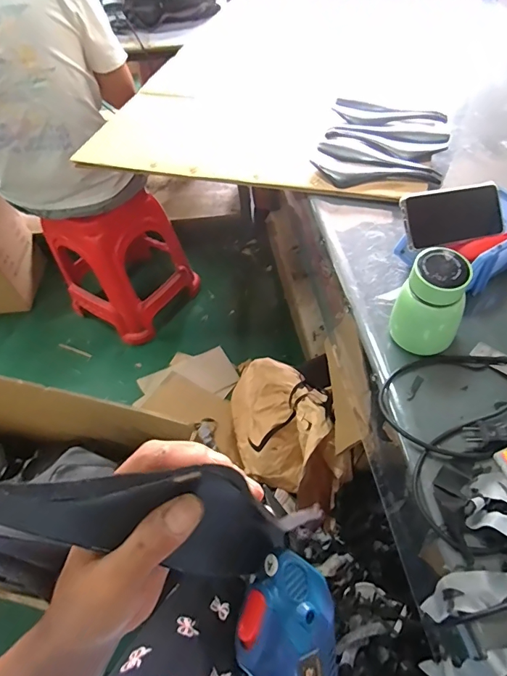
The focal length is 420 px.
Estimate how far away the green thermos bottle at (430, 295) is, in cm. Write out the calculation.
Opposite edges: (450, 249), (412, 353)
Real size ≈ 13.3 cm
Apparent size = sqrt((450 - 412)^2 + (353 - 249)^2) = 111 px
Distance = focal length * real size / apparent size = 420 * 13.3 / 111 = 50.3 cm
